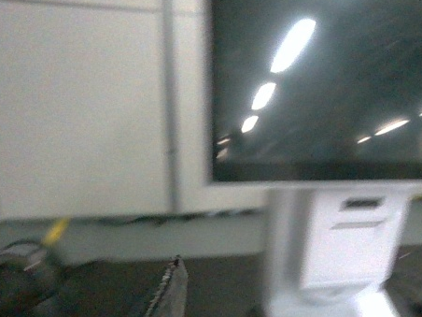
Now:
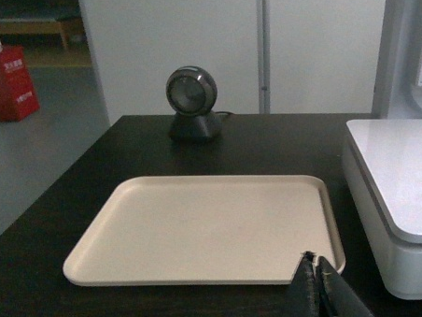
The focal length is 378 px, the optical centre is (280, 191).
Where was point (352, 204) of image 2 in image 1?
out of view
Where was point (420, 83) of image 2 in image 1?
[306, 286]
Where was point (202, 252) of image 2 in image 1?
out of view
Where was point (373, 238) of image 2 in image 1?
out of view
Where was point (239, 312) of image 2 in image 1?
out of view
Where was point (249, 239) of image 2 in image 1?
out of view
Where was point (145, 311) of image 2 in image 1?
out of view
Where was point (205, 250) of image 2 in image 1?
out of view
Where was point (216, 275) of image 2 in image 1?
out of view
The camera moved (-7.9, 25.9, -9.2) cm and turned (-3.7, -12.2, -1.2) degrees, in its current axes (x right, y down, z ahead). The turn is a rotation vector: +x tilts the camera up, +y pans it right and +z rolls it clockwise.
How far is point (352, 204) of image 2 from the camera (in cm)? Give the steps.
Match in image 1: out of view, so can't triangulate
Depth ≈ 51.7 cm
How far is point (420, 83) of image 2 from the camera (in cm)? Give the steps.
Match in image 1: (306, 286)
Lens distortion: small
Corrected for the turn = (306, 286) rotated by (3.7, 12.2, 1.2) degrees = (387, 265)
Disparity in y = 265 - 83 = 182 px
Pixels from centre = 265 - 191 = 74 px
Depth = (focal length * move down - pixels from centre * move ahead) / disparity = (378 * 25.9 - 74 * (-9.2)) / 182 = (9790.2 - (-680.8)) / 182 = 10471 / 182 = 57.5 cm
